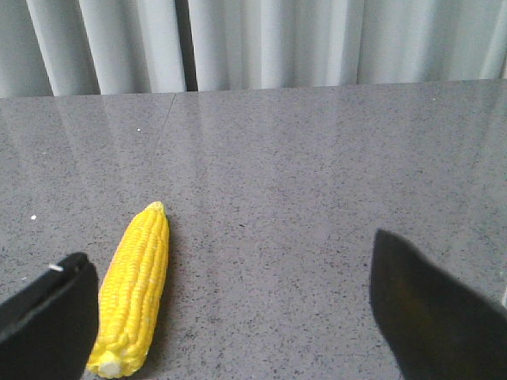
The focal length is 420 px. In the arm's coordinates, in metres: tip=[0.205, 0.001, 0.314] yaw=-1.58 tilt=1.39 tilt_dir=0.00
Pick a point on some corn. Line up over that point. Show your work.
Corn: pixel (131, 290)
Going straight down, the gripper lands: below the picture
Gap right in the picture ≈ -0.090 m
Gap up in the picture ≈ 0.138 m
Picture right, in the arm's axes = (cos(yaw), sin(yaw)) = (cos(-1.58), sin(-1.58)) = (-0.009, -1.000)
Picture up, in the arm's axes = (-sin(yaw), cos(yaw)) = (1.000, -0.009)
Move = gap right * picture right + gap up * picture up = -0.090 * (-0.009, -1.000) + 0.138 * (1.000, -0.009) = (0.139, 0.089) m
Goal = tip + move = (0.205, 0.001) + (0.139, 0.089) = (0.344, 0.090) m
Distance to move = sqrt(0.139^2 + 0.089^2) = 0.165 m
Lined up before the move (within 0.02 m)? 0.165 >= 0.02, so no
